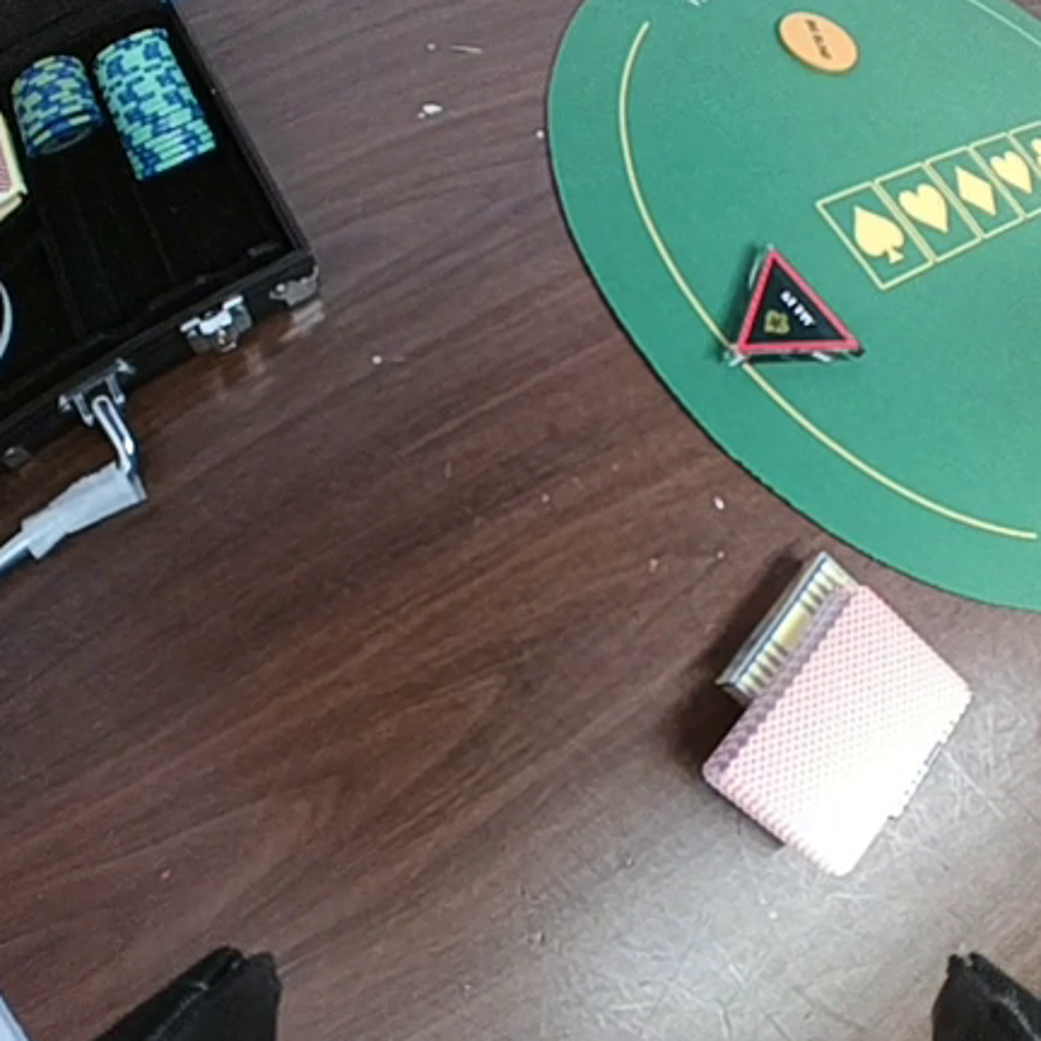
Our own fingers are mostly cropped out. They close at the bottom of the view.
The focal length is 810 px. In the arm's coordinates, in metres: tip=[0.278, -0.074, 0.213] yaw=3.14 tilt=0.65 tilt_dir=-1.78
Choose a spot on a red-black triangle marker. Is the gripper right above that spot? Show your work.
Red-black triangle marker: at (791, 324)
Spot straight below the gripper: (513, 845)
Error right in the picture: about 0.116 m
Error up in the picture: about 0.218 m
Picture right, in the arm's axes = (cos(yaw), sin(yaw)) = (cos(3.14), sin(3.14)) = (-1.000, 0.002)
Picture up, in the arm's axes = (-sin(yaw), cos(yaw)) = (-0.002, -1.000)
Move = error right * picture right + error up * picture up = 0.116 * (-1.000, 0.002) + 0.218 * (-0.002, -1.000) = (-0.116, -0.218) m
Goal = tip + move = (0.278, -0.074) + (-0.116, -0.218) = (0.162, -0.292) m
Length of the move = sqrt((-0.116)^2 + (-0.218)^2) = 0.247 m
Lined up (within 0.02 m)? 0.247 >= 0.02, so no
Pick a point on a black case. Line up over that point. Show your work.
Black case: at (131, 275)
Spot straight below the gripper: (513, 845)
Error right in the picture: about -0.173 m
Error up in the picture: about 0.224 m
Picture right, in the arm's axes = (cos(yaw), sin(yaw)) = (cos(3.14), sin(3.14)) = (-1.000, 0.002)
Picture up, in the arm's axes = (-sin(yaw), cos(yaw)) = (-0.002, -1.000)
Move = error right * picture right + error up * picture up = -0.173 * (-1.000, 0.002) + 0.224 * (-0.002, -1.000) = (0.173, -0.224) m
Goal = tip + move = (0.278, -0.074) + (0.173, -0.224) = (0.451, -0.298) m
Length of the move = sqrt(0.173^2 + (-0.224)^2) = 0.283 m
Already lined up (within 0.02 m)? 0.283 >= 0.02, so no
